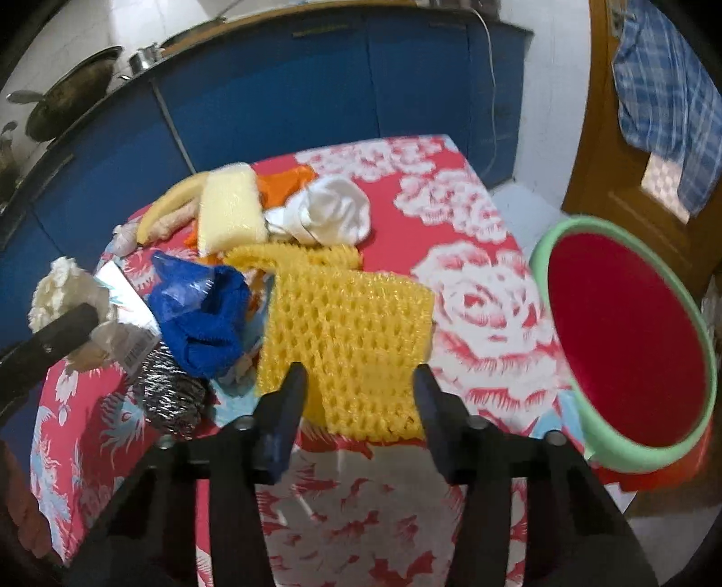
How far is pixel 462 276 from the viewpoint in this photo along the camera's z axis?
17.4 cm

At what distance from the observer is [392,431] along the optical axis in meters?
0.116

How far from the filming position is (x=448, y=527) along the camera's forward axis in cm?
9.0

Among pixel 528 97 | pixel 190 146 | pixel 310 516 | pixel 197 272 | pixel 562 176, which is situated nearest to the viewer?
pixel 310 516

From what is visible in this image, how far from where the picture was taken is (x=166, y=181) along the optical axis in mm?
443

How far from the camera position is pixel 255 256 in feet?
0.520

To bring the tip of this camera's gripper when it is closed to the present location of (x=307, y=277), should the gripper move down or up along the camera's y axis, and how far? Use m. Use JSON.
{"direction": "up", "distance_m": 0.046}

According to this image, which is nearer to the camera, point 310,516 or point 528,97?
point 310,516

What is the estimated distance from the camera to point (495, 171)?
1027 mm

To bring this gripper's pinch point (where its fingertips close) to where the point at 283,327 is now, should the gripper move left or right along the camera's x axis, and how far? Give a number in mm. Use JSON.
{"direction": "left", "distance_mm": 36}

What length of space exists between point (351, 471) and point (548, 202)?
54.47 inches

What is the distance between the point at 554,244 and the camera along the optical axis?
19.3 centimetres

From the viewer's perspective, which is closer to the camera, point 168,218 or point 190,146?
point 168,218

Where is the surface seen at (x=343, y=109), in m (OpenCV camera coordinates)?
(-0.038, -0.452, 0.550)

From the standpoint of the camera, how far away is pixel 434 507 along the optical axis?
9.8 centimetres

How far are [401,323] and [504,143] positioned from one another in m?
1.213

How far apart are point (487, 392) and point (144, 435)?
8.75 inches

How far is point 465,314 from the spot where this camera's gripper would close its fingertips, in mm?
73

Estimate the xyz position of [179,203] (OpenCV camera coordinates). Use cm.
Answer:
(-23.6, -12.6, 29.5)

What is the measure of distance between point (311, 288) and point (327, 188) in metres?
0.073

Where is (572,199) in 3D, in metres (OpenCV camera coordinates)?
(0.937, -0.435, 0.892)

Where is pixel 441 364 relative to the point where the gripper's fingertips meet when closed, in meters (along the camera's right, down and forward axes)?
(0.043, -0.001, 0.012)

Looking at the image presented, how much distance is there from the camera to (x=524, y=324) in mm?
145

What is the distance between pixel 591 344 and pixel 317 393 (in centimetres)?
39.8

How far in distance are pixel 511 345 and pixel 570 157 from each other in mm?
1200

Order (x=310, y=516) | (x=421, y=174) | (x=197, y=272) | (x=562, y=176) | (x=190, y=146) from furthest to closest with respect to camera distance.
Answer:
(x=562, y=176), (x=190, y=146), (x=421, y=174), (x=197, y=272), (x=310, y=516)

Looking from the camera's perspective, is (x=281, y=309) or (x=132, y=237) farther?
(x=132, y=237)
